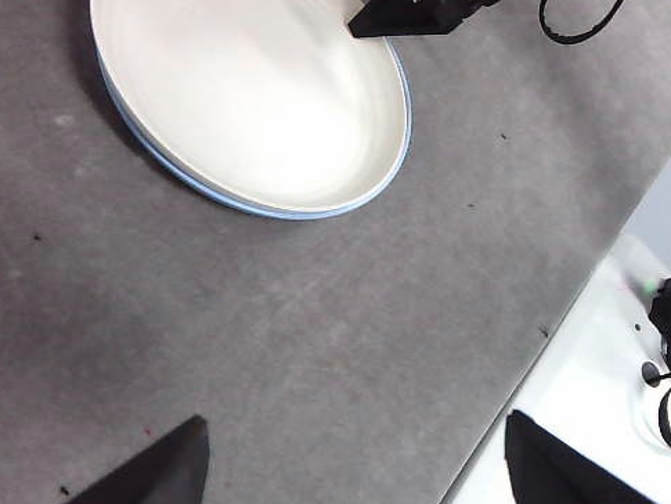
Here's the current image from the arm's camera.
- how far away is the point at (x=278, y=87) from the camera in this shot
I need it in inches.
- Roughly 16.5 inches
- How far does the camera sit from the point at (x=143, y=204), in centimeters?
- Roughly 35.1 centimeters
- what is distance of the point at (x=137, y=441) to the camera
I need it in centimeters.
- Roughly 30.5 centimeters
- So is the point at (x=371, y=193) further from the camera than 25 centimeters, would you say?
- Yes
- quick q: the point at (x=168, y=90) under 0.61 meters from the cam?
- Yes
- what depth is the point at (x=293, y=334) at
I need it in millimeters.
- Roughly 362 millimeters
